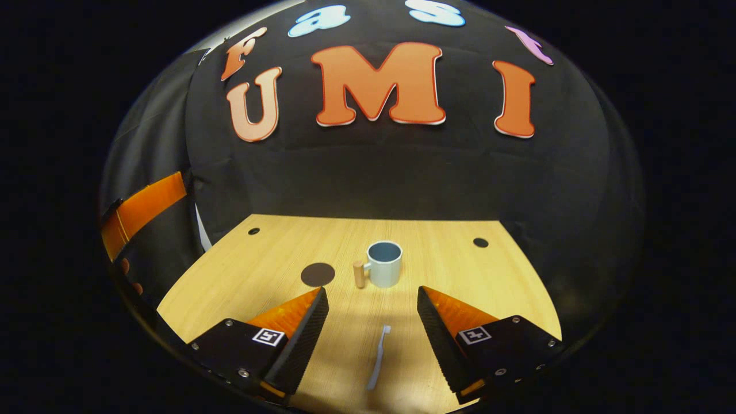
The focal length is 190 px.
Q: What's the spatial distance between the point at x=446, y=204 and the wooden counter at pixel x=460, y=265?
A: 0.232 m
Q: Let me check the distance from the point at x=327, y=141 to the point at x=249, y=146.
A: 0.343 m
Q: Figure out the depth difference between the point at x=283, y=160 and the closer point at x=430, y=86
A: 0.237 m
Q: Report the depth value at the wooden counter at pixel x=460, y=265.
A: 0.474 m
